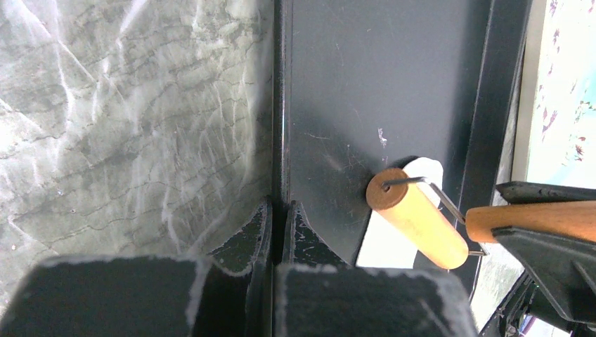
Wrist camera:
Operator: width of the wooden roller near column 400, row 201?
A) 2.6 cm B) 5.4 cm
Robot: A) 2.6 cm
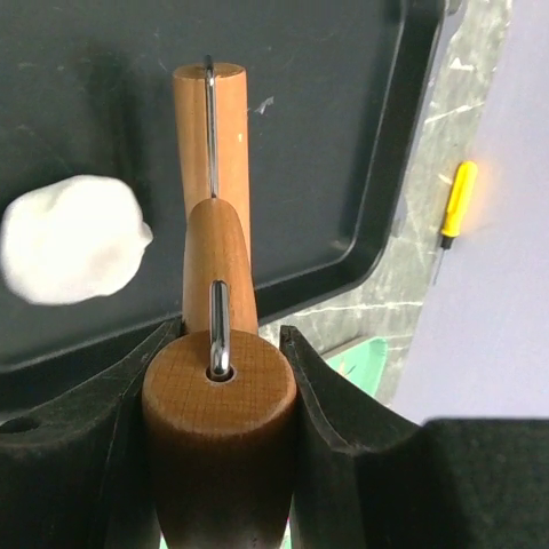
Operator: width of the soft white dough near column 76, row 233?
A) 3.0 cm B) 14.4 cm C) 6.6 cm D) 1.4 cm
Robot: C) 6.6 cm
